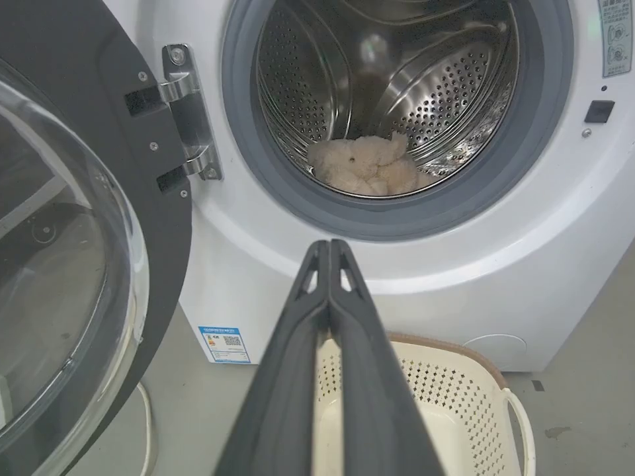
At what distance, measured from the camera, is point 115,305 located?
0.888 ft

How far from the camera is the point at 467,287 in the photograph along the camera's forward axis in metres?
0.427

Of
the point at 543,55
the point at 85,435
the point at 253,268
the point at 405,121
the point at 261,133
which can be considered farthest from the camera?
the point at 405,121

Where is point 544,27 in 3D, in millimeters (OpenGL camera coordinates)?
(195, 182, -252)

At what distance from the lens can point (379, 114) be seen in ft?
1.838

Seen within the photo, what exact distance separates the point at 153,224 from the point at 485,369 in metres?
0.460

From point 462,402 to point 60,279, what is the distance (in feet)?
1.784

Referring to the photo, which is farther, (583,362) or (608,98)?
(583,362)

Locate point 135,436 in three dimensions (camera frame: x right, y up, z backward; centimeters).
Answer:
(-30.8, -33.8, -55.9)

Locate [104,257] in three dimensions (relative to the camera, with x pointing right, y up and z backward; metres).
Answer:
(-0.180, -0.017, -0.280)

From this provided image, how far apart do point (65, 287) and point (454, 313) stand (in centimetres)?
45.7

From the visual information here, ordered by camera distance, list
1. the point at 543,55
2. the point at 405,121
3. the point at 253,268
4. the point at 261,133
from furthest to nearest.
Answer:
the point at 405,121
the point at 253,268
the point at 261,133
the point at 543,55

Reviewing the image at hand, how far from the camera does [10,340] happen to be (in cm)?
26.6

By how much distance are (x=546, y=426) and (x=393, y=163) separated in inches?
20.09

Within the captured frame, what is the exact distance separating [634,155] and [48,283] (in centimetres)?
55.5

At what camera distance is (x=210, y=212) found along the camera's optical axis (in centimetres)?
40.8

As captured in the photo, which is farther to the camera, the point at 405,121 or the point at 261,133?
the point at 405,121

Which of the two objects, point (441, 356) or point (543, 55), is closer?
point (543, 55)

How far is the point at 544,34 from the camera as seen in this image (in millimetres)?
255

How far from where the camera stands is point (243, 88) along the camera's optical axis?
32.1 cm

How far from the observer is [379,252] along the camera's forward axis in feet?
1.417

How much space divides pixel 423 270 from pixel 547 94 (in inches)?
9.90

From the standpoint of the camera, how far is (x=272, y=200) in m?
0.403
